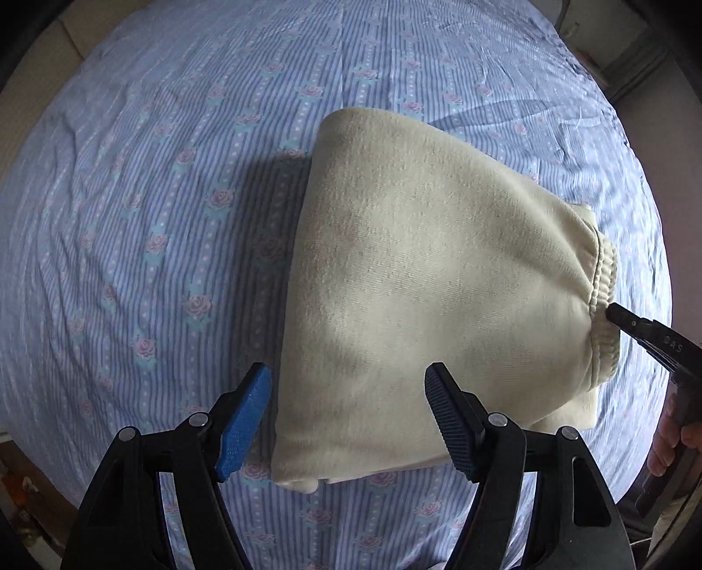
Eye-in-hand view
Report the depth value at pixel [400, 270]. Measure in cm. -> 14.7
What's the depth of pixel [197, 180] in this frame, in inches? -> 7.5
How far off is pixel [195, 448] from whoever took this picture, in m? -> 0.059
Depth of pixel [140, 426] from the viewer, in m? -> 0.170
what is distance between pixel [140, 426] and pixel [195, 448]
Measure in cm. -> 19.8
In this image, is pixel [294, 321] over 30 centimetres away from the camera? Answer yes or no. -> no
